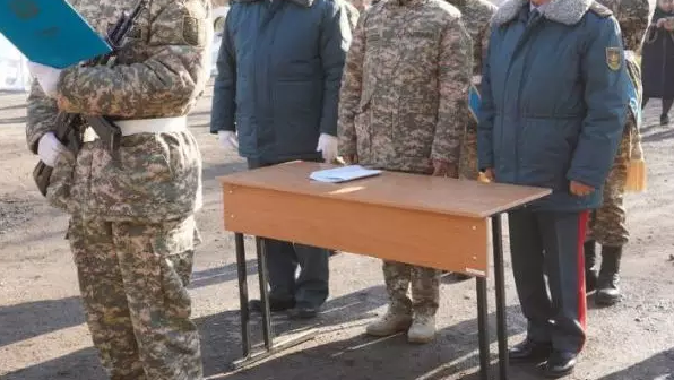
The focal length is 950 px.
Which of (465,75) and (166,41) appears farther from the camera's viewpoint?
(465,75)

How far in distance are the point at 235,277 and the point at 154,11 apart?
3.22m

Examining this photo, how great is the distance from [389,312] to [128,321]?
1936 millimetres

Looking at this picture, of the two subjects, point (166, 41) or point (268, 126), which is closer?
point (166, 41)

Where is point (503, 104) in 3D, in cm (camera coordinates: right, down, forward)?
(75, -38, 427)

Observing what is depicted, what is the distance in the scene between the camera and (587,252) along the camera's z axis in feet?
18.4

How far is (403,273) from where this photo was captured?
4878mm

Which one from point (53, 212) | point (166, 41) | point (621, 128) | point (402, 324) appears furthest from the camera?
point (53, 212)

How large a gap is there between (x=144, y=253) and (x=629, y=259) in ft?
13.2

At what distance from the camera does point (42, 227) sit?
7.33 meters

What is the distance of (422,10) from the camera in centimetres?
465

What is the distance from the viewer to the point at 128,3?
10.1ft

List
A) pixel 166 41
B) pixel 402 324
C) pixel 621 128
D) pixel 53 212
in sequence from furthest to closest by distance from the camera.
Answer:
pixel 53 212 → pixel 402 324 → pixel 621 128 → pixel 166 41

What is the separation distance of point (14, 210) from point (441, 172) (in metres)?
4.56

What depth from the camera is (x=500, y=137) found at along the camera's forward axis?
170 inches

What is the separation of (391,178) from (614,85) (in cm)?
103

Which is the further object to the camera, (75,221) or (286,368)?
(286,368)

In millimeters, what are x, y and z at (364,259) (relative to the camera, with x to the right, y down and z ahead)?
(184, 462, 6347)

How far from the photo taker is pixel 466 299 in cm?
553

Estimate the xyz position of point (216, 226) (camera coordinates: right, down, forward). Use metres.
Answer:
(-0.92, 0.28, 7.27)

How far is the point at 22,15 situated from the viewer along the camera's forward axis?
2714 millimetres

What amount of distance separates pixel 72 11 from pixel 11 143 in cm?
954

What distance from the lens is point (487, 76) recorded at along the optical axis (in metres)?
4.43
